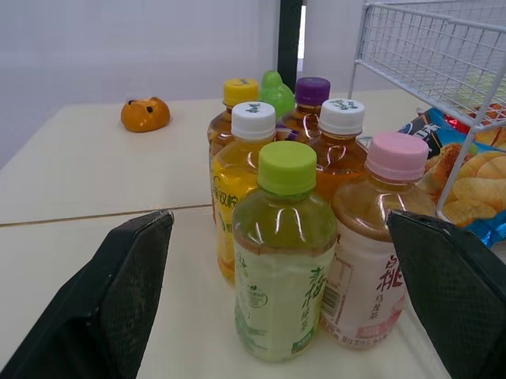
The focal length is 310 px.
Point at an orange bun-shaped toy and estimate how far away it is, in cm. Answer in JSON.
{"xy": [146, 114], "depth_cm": 53.1}
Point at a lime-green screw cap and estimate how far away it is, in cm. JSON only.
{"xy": [287, 162], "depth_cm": 15.2}
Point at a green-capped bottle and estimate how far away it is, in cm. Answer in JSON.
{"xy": [285, 232], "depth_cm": 15.9}
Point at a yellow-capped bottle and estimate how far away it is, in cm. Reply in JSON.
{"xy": [234, 165], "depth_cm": 21.2}
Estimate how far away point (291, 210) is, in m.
0.161
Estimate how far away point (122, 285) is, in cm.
6.4
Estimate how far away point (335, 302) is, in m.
0.209
